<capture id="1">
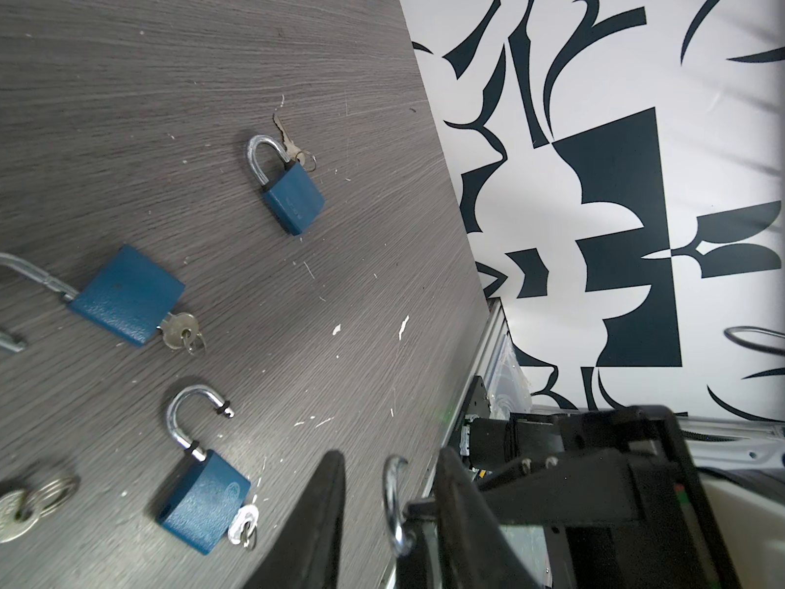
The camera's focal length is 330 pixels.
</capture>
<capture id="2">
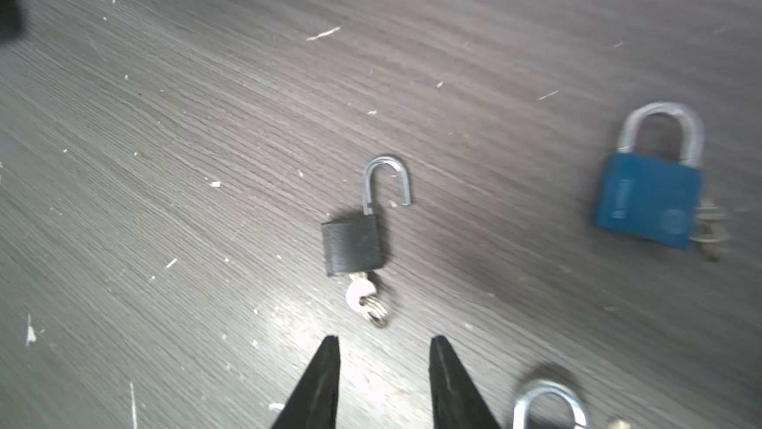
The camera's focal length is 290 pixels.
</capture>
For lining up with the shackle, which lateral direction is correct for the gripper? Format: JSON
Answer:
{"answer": "right"}
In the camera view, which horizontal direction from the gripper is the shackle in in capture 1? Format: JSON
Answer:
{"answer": "left"}
